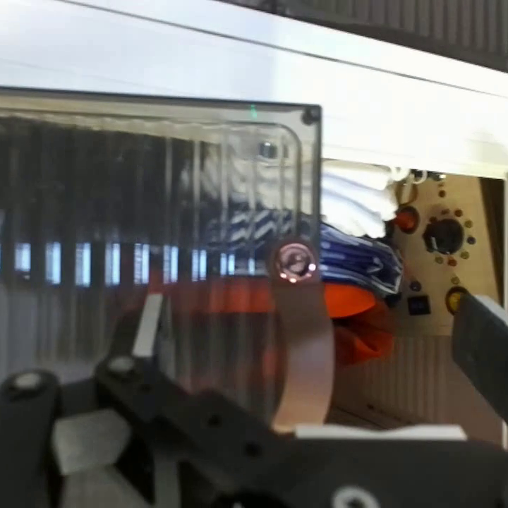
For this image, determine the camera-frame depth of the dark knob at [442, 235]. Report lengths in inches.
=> About 16.0 in.
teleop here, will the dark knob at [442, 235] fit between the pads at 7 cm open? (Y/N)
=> Y.
